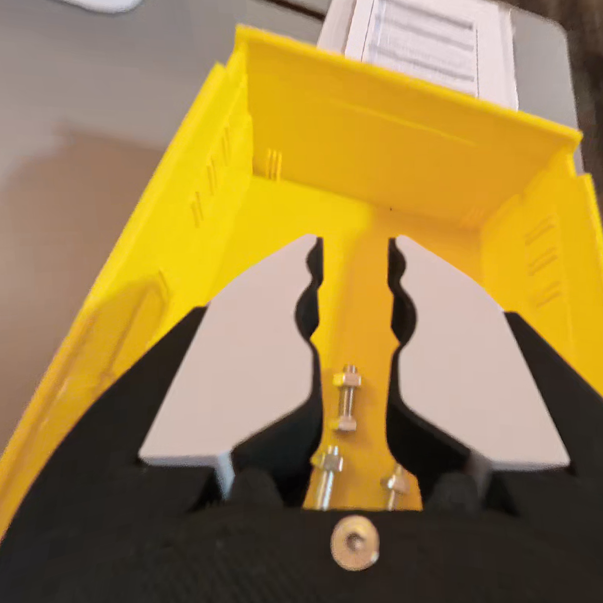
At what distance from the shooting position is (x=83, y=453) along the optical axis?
0.237 feet

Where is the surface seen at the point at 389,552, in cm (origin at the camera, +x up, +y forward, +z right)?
(-3.0, 5.2, 1.1)

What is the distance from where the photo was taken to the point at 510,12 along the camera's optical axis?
45.5cm

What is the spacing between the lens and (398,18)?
1.364 ft

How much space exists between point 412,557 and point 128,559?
34 mm

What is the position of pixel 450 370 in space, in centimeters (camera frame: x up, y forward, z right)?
(-1.3, 7.8, 3.0)

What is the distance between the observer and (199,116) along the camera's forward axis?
0.188m

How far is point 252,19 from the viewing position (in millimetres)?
384

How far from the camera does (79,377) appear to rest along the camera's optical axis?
0.149 meters

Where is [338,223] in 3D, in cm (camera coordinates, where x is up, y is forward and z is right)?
(5.9, 29.3, 3.0)

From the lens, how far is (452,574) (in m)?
0.049

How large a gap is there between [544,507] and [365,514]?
27 mm

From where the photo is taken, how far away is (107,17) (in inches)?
14.14

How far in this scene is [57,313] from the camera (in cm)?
25.4
